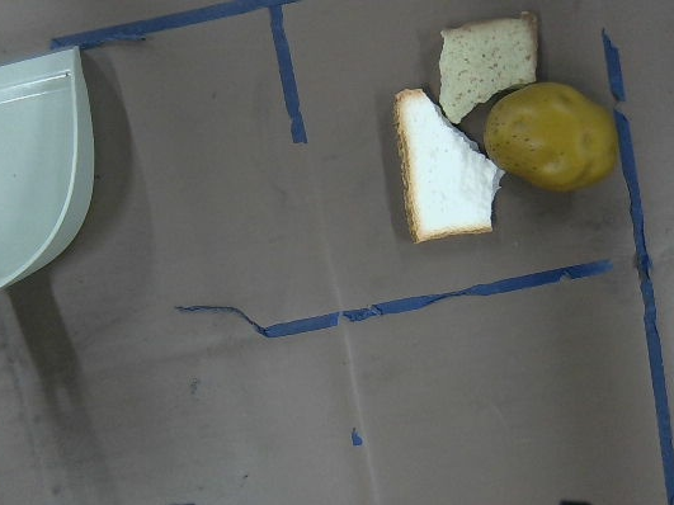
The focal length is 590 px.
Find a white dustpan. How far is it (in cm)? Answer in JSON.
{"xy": [8, 155], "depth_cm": 43.9}
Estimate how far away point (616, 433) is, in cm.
46.2
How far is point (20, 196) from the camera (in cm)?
44.2
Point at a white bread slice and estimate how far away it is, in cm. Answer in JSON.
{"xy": [451, 180], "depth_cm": 42.7}
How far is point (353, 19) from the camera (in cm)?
43.0
